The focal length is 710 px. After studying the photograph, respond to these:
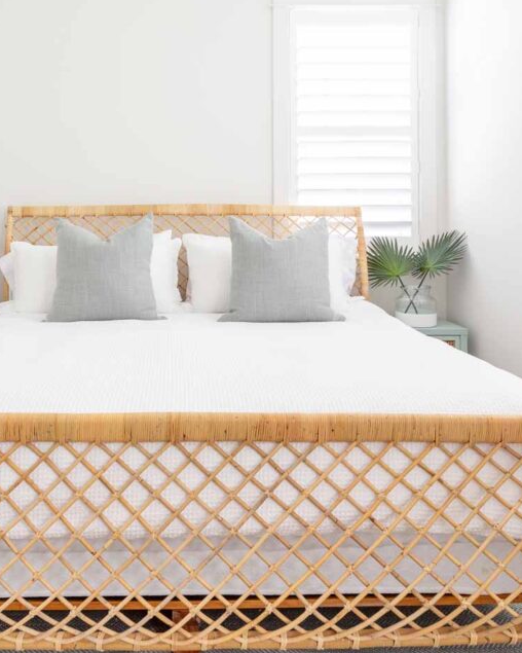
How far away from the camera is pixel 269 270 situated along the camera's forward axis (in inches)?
111

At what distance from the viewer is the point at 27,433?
140 centimetres

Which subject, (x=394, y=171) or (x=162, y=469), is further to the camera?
(x=394, y=171)

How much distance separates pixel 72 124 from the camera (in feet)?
11.7

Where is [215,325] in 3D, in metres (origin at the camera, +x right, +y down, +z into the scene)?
(-0.17, -0.01, 2.67)

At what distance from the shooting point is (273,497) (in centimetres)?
147

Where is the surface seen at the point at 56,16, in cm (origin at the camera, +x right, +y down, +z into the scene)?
(-105, -159, 351)

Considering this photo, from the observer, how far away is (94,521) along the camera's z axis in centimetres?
145

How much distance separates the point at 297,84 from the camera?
369cm

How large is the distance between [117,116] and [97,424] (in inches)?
101

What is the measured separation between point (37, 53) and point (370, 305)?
211 cm

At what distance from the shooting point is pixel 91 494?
145cm

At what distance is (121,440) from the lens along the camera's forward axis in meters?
1.42

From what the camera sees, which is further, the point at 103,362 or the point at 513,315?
the point at 513,315

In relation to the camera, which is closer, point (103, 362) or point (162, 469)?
point (162, 469)

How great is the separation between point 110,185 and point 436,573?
2.64 metres

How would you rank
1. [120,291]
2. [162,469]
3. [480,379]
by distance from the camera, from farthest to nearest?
[120,291] > [480,379] > [162,469]

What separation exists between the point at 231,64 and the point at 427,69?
1032 millimetres

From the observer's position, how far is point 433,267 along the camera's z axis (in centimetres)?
349

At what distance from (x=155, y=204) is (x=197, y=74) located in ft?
2.34

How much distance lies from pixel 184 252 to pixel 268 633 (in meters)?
2.19

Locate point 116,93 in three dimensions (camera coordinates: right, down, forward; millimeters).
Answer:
(-746, -1209, 3580)

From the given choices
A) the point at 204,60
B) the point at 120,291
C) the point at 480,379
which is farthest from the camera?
the point at 204,60
